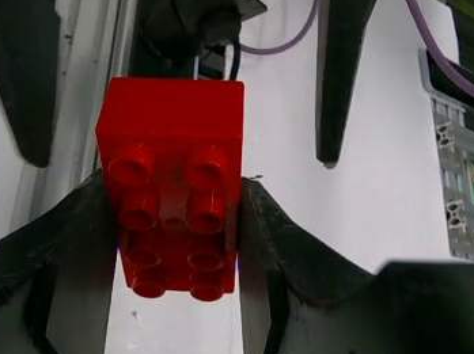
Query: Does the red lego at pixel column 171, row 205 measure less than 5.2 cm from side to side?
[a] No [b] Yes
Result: b
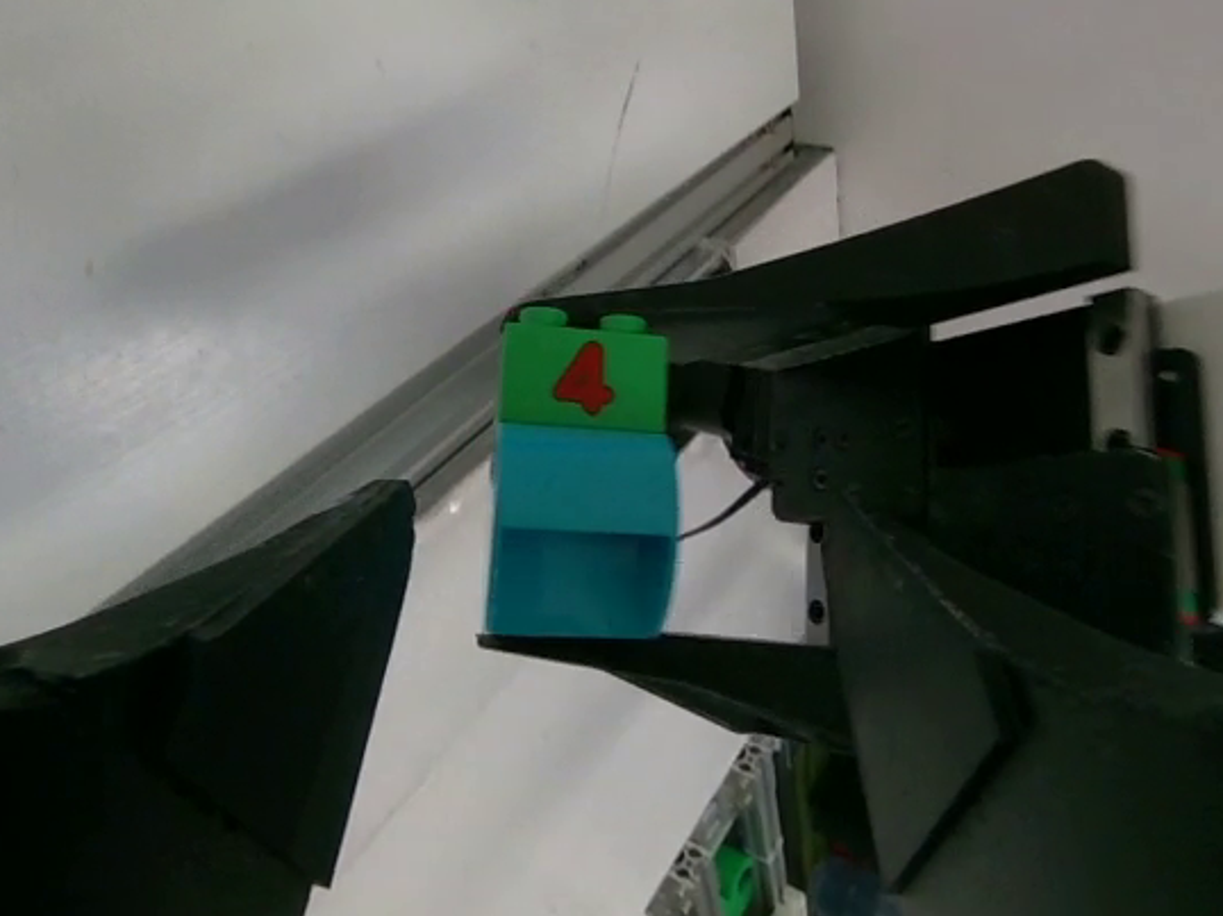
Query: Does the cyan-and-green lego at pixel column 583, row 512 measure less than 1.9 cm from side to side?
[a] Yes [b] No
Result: b
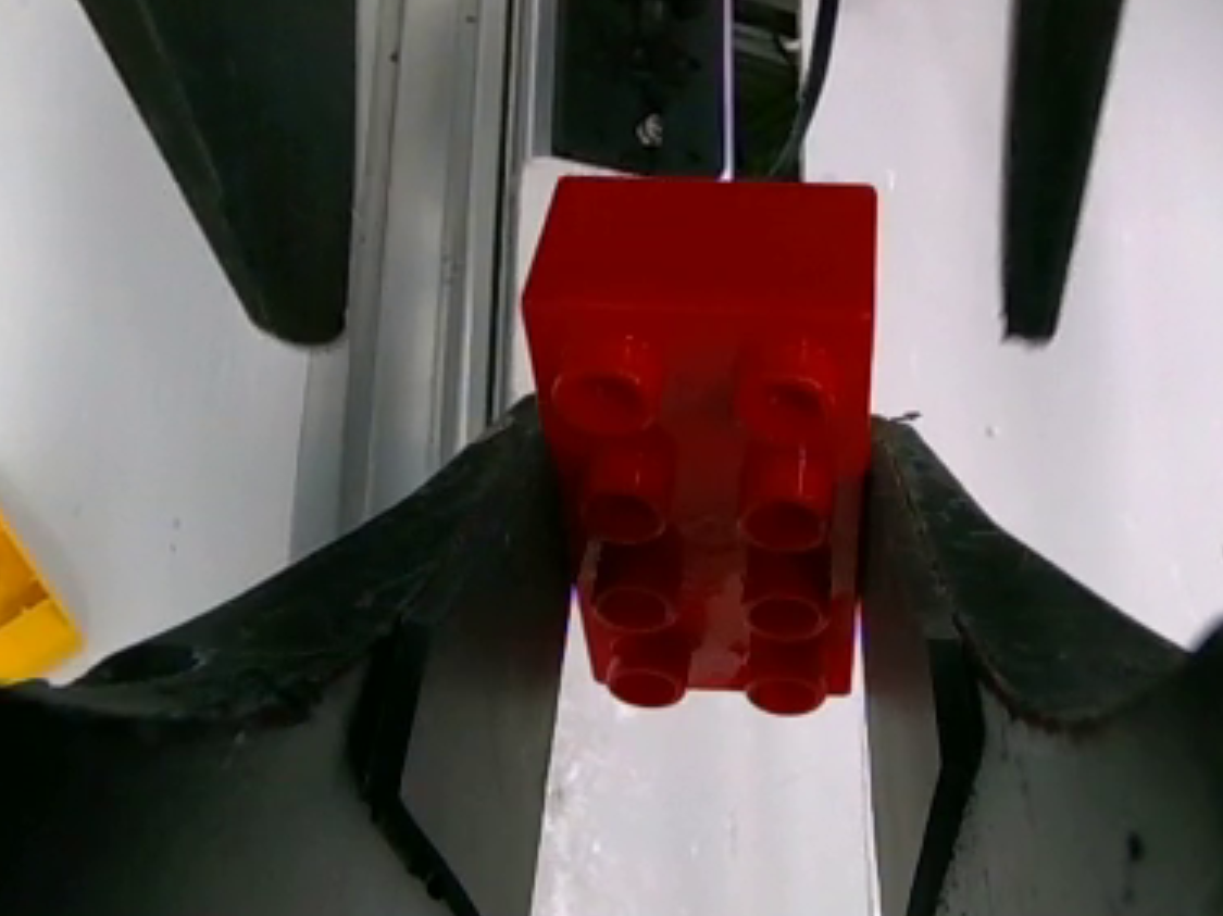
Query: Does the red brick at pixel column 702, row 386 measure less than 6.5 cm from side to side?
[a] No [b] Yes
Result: b
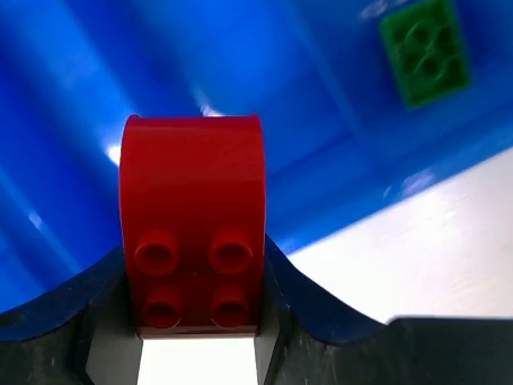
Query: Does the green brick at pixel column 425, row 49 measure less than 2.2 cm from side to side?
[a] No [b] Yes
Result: a
